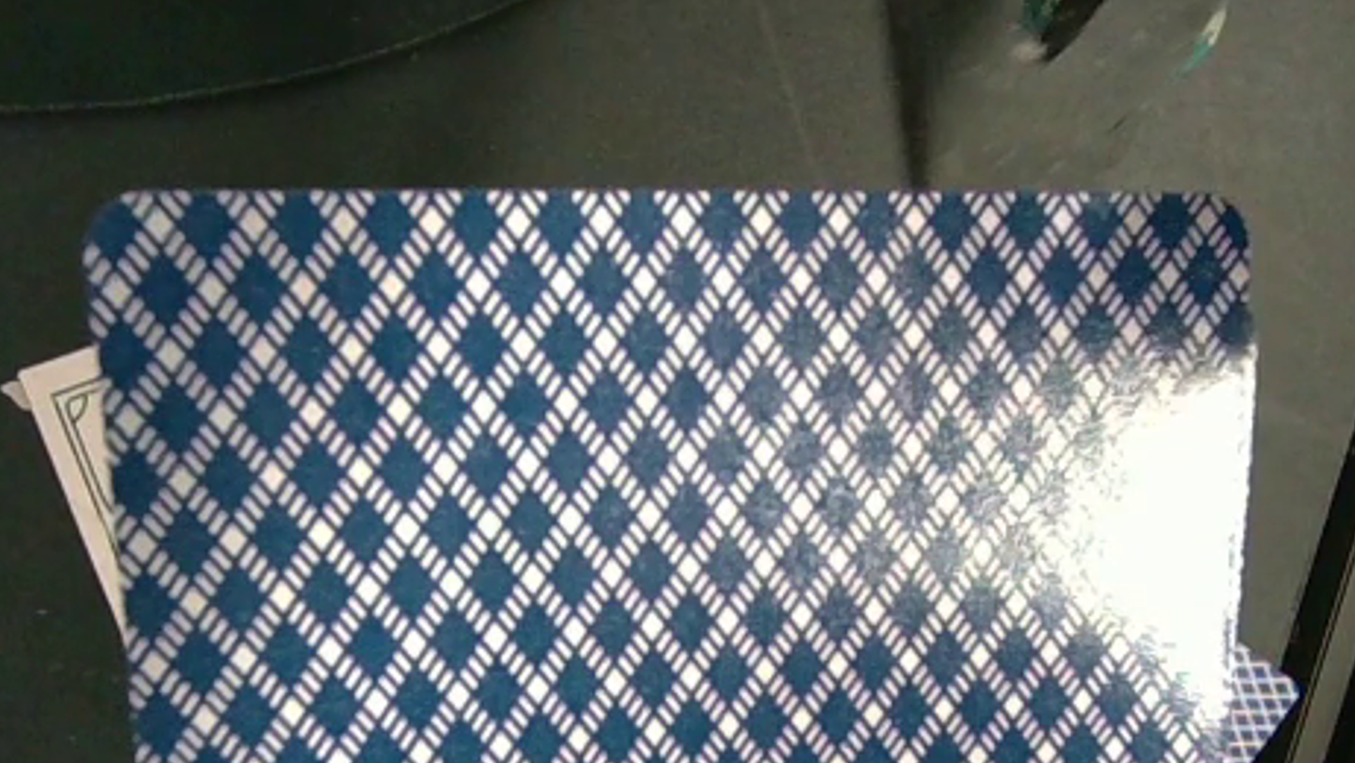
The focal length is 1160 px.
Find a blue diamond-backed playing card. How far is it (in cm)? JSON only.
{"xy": [687, 717], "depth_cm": 6.7}
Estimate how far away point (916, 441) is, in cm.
6.8
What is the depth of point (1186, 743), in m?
0.071
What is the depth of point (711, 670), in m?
0.067
